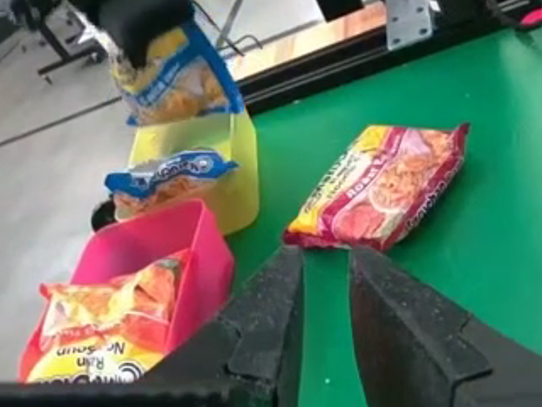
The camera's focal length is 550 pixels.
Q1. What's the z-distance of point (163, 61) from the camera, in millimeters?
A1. Approximately 514 millimeters

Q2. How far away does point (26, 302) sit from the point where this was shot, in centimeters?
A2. Approximately 222.3 centimeters

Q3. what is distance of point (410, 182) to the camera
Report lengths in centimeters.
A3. Approximately 41.0 centimeters

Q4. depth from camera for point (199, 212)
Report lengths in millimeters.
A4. Approximately 471 millimeters

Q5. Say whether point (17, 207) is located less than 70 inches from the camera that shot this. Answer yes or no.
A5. No

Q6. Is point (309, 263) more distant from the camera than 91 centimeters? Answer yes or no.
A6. No

